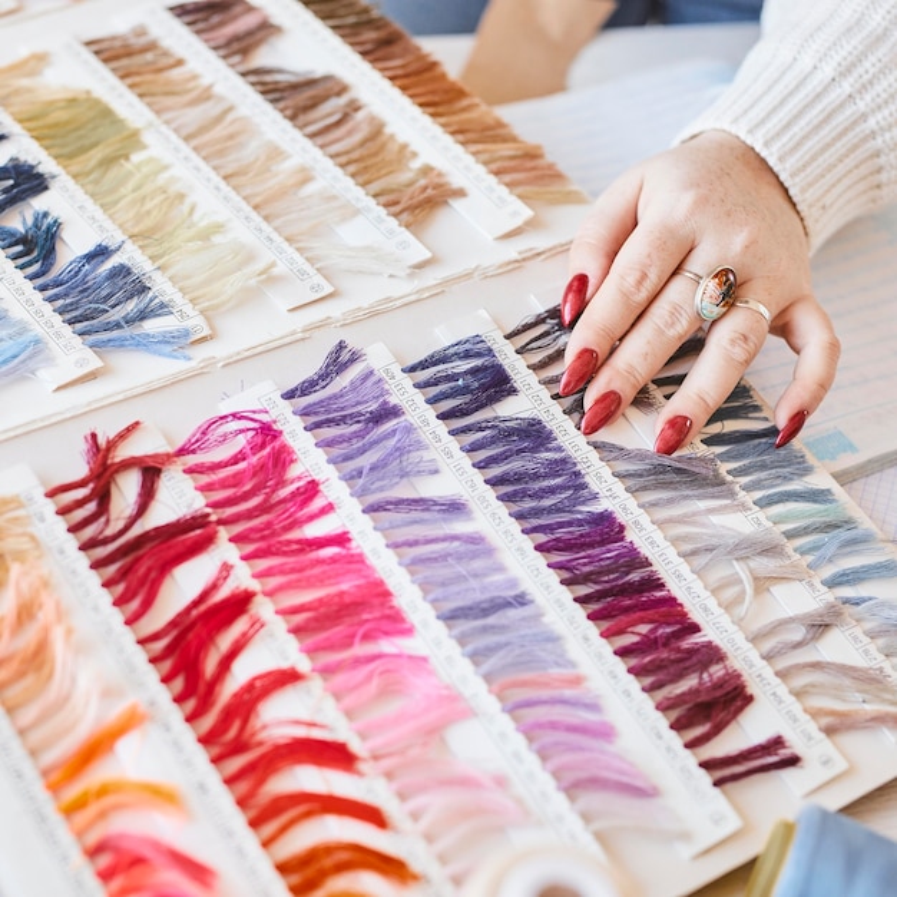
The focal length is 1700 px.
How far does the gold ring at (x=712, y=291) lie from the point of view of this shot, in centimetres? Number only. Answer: 79.1
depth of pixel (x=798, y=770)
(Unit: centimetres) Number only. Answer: 67.6
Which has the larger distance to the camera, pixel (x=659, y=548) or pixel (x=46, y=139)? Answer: pixel (x=46, y=139)
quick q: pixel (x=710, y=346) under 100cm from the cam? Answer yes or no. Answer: yes
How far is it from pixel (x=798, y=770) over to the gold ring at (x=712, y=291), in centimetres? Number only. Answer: 23.2
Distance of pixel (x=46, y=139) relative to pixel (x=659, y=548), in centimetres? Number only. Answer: 37.9
